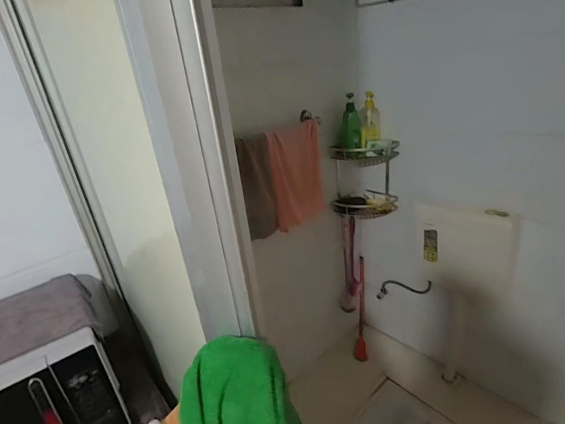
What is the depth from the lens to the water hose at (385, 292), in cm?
171.5
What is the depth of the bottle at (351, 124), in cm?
140.8
